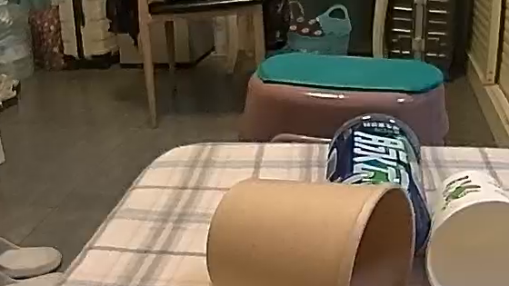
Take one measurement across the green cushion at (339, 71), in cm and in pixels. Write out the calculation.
Real size ≈ 31.1 cm
Edges: (258, 67), (442, 78)
Apparent size = √((442 − 258)² + (78 − 67)²) = 184 px
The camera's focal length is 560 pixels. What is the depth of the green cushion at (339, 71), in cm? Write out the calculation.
Depth = focal length × real size ÷ apparent size = 560 × 31.1 ÷ 184 = 94.7 cm
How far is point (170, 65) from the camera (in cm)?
232.0
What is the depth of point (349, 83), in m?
0.877
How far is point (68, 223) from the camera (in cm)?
136.0
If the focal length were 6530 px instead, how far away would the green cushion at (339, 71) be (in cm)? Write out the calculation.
Depth = focal length × real size ÷ apparent size = 6530 × 31.1 ÷ 184 = 1103.7 cm
